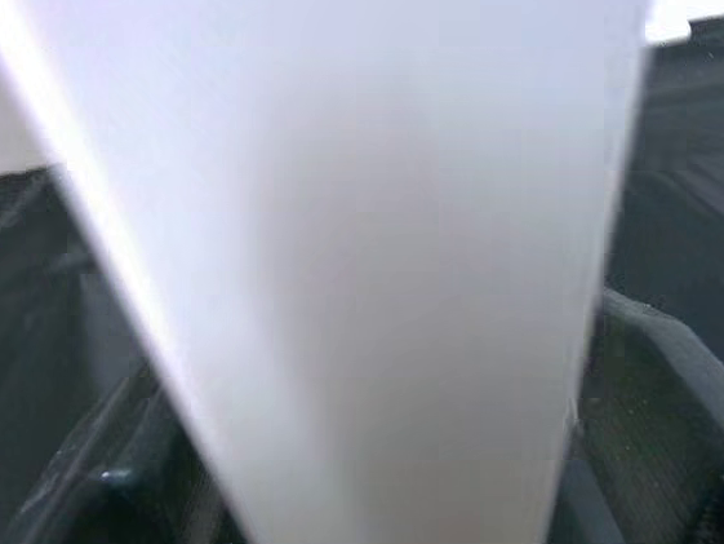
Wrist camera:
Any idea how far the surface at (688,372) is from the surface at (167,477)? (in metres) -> 0.06 m
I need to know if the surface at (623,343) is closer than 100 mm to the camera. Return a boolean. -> true
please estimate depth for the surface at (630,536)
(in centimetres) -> 7 cm
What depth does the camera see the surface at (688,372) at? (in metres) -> 0.06 m
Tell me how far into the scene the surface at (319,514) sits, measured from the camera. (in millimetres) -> 64 mm
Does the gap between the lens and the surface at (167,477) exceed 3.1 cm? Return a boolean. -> true
